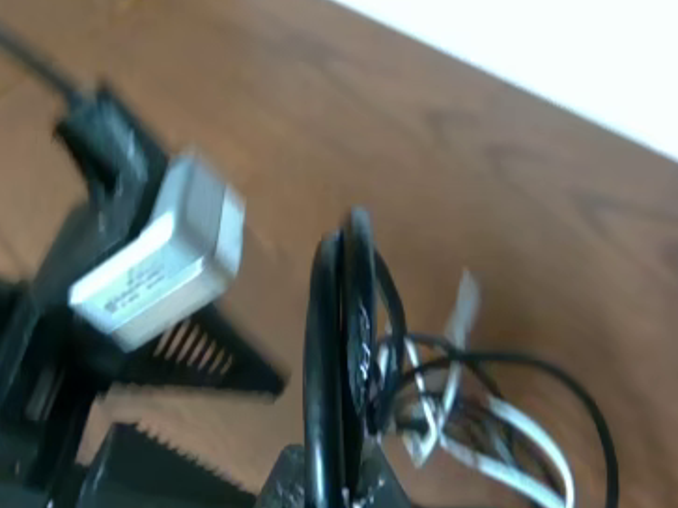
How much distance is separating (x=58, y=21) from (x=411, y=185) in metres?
0.589

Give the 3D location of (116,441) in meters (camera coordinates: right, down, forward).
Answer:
(-0.063, 0.053, 0.166)

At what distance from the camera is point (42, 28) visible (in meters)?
0.861

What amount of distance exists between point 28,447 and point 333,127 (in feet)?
1.956

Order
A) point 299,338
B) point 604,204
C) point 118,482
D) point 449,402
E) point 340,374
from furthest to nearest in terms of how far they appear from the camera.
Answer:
point 604,204, point 299,338, point 449,402, point 118,482, point 340,374

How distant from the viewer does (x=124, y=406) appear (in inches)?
22.26

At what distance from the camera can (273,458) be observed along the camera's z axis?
52.4 centimetres

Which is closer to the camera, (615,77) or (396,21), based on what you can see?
(615,77)

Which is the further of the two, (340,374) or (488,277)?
(488,277)

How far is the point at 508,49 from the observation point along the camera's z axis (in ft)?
2.302

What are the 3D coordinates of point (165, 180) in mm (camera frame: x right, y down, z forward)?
(-47, -20, 164)

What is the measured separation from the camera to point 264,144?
0.725m

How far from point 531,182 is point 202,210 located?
0.550 m

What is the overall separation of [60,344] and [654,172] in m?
0.623

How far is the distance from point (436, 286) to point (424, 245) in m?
0.049

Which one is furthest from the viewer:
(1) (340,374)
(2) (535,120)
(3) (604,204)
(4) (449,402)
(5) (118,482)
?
(2) (535,120)

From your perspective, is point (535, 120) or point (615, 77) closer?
point (615, 77)

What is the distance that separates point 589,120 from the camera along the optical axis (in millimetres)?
686

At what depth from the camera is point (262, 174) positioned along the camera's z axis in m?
0.700

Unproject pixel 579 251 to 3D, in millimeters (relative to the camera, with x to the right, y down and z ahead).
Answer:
(235, -2, 600)

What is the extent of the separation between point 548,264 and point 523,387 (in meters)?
0.131

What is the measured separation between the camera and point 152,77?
0.815m

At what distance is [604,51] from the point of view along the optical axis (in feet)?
2.032
